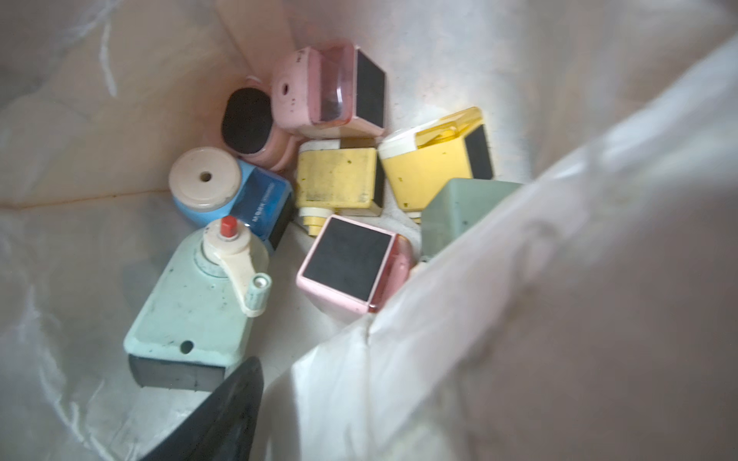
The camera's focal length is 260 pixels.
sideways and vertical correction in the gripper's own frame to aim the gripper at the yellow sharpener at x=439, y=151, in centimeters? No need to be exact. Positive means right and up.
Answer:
[5, 5]
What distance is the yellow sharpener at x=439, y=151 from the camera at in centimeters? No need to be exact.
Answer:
18
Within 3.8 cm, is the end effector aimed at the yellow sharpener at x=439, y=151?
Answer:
No
